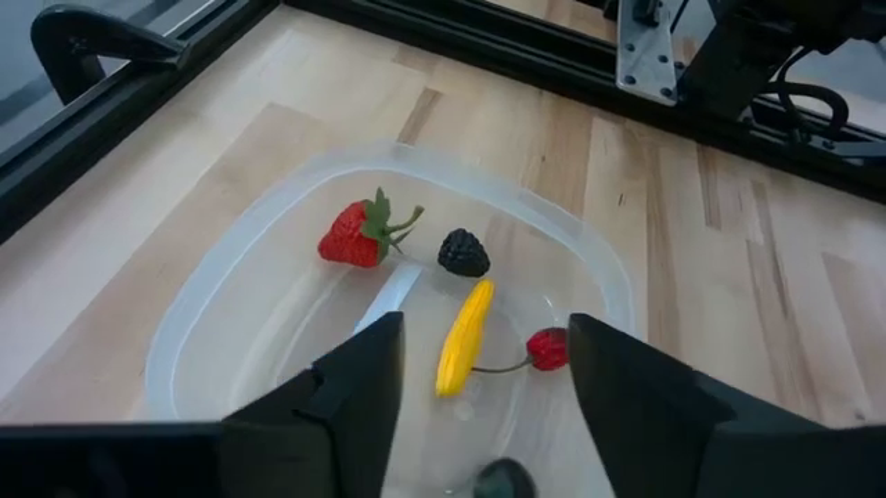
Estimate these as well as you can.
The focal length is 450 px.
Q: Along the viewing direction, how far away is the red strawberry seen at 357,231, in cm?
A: 20.5 cm.
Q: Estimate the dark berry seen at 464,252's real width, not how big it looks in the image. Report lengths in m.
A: 0.027 m.
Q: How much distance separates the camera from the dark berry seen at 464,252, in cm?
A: 22.5 cm.
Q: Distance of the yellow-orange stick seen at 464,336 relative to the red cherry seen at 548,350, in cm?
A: 3.9 cm.
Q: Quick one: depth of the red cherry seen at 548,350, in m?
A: 0.203 m.
